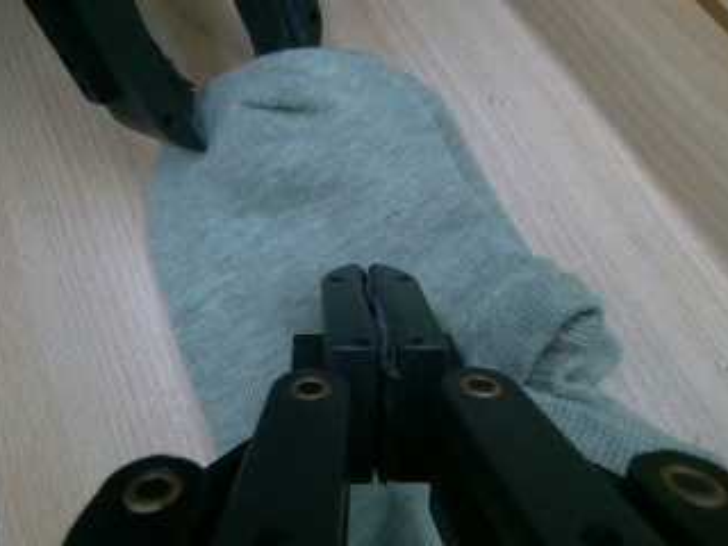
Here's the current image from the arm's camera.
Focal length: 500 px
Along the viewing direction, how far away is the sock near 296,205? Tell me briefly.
The range from the camera to the sock near 296,205 is 10.1 cm.

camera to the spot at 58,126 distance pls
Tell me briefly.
The camera is separated from the spot at 58,126 by 13.4 cm.

